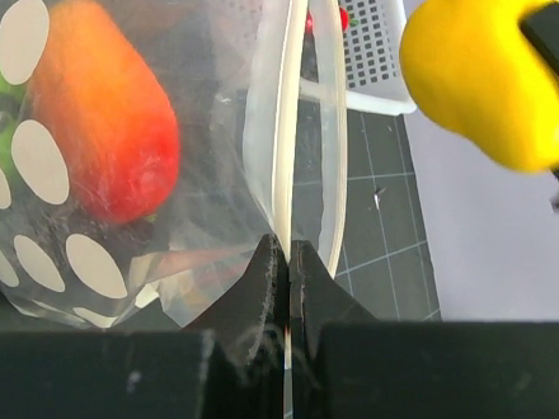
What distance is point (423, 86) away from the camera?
196mm

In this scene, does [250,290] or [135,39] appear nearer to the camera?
[250,290]

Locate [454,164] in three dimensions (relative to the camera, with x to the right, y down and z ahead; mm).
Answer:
(282, -73, 791)

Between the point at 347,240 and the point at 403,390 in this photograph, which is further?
the point at 347,240

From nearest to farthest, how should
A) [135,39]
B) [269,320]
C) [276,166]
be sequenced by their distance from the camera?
[269,320], [276,166], [135,39]

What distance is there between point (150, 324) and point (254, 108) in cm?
28.9

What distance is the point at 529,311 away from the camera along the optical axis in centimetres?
74.7

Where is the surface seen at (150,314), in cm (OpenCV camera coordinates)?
(-9.5, 7.7, 37.7)

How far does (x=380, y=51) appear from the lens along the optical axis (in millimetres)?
584

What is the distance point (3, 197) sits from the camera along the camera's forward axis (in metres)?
0.219

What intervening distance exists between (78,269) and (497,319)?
28.38 inches

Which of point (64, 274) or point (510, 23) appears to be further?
point (64, 274)

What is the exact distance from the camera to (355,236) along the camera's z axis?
0.616 m

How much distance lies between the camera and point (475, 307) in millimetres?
797

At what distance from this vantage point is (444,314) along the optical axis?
0.792m

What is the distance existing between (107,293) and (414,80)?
0.157 meters

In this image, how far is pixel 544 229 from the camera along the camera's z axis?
28.36 inches

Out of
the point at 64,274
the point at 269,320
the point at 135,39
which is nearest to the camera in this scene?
the point at 269,320

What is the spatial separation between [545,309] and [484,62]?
0.676 m

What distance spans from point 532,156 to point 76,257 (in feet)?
0.608

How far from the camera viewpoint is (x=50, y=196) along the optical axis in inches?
8.05

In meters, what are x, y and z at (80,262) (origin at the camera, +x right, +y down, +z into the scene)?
(-0.084, 0.022, 0.215)

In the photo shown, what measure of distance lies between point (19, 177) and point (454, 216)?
0.709 m
